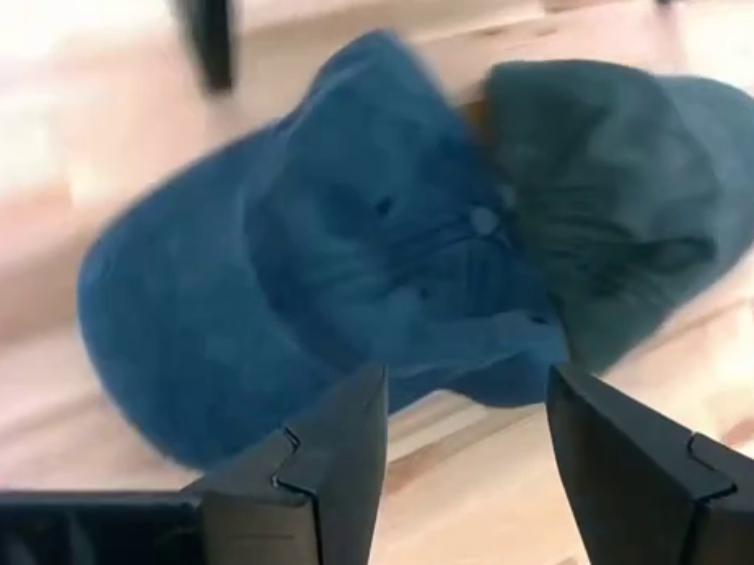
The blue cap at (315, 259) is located 0.138 m from the end effector's fingertips.
